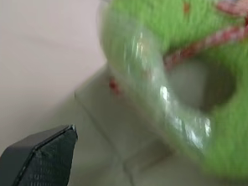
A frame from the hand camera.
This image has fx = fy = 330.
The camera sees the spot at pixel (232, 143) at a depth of 10 centimeters.
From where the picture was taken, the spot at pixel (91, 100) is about 15 centimeters away.
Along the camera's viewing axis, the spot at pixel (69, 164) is 10 centimeters out.
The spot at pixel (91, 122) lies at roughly 15 centimeters from the camera.
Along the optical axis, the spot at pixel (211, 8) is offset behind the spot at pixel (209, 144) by 2 centimeters.
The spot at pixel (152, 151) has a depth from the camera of 13 centimeters.
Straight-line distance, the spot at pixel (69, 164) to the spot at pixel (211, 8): 7 centimeters.
